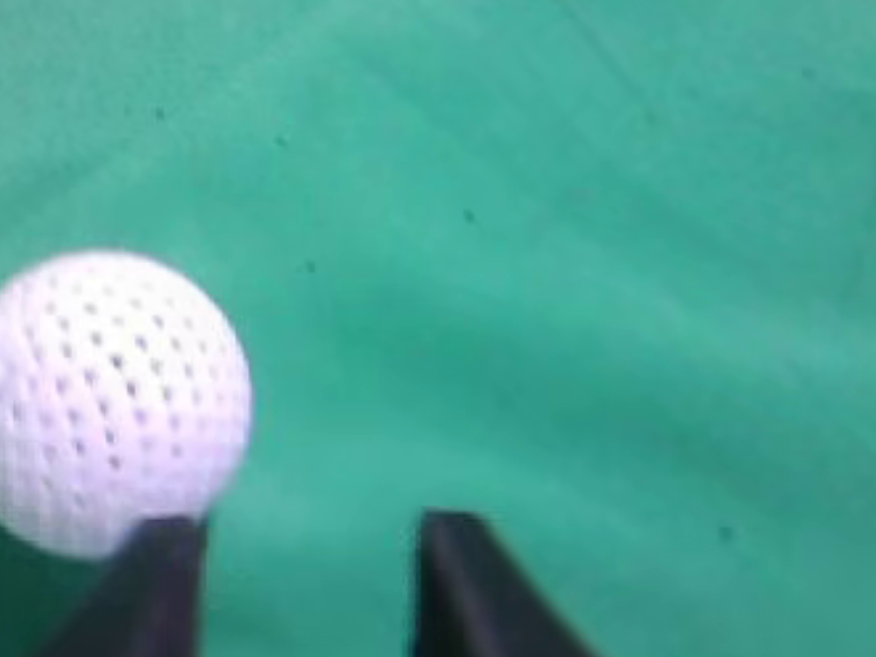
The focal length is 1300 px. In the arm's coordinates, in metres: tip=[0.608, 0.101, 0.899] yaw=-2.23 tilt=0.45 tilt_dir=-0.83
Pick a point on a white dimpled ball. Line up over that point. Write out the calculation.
White dimpled ball: at (101, 388)
Where the gripper would land: (265, 512)
Offset right in the picture ≈ -0.023 m
Offset up in the picture ≈ 0.020 m
Picture right, in the arm's axes = (cos(yaw), sin(yaw)) = (cos(-2.23), sin(-2.23)) = (-0.612, -0.790)
Picture up, in the arm's axes = (-sin(yaw), cos(yaw)) = (0.790, -0.612)
Move = offset right * picture right + offset up * picture up = -0.023 * (-0.612, -0.790) + 0.020 * (0.790, -0.612) = (0.030, 0.006) m
Goal = tip + move = (0.608, 0.101) + (0.030, 0.006) = (0.638, 0.107) m
Length of the move = sqrt(0.030^2 + 0.006^2) = 0.031 m
Lined up to begin with (within 0.02 m)? 0.031 >= 0.02, so no
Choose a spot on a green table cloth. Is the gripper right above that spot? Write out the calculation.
Green table cloth: at (620, 75)
Where the gripper would land: (265, 512)
Offset right in the picture ≈ 0.058 m
Offset up in the picture ≈ 0.072 m
Picture right, in the arm's axes = (cos(yaw), sin(yaw)) = (cos(-2.23), sin(-2.23)) = (-0.612, -0.790)
Picture up, in the arm's axes = (-sin(yaw), cos(yaw)) = (0.790, -0.612)
Move = offset right * picture right + offset up * picture up = 0.058 * (-0.612, -0.790) + 0.072 * (0.790, -0.612) = (0.021, -0.090) m
Goal = tip + move = (0.608, 0.101) + (0.021, -0.090) = (0.629, 0.011) m
Length of the move = sqrt(0.021^2 + (-0.090)^2) = 0.092 m
Lined up (within 0.02 m)? 0.092 >= 0.02, so no
